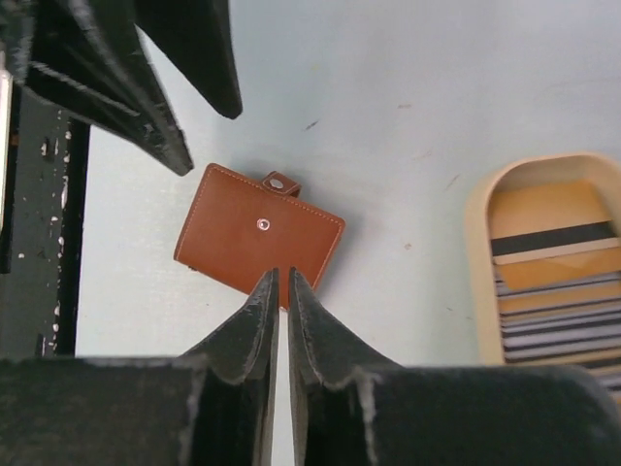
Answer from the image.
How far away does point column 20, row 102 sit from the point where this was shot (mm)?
306 millimeters.

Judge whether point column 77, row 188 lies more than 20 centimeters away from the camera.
Yep.

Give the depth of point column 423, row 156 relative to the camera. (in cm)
31.8 centimeters.

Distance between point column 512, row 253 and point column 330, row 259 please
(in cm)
12.2 centimeters.

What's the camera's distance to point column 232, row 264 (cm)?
29.5 centimeters.

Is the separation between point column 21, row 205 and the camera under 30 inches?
Yep.

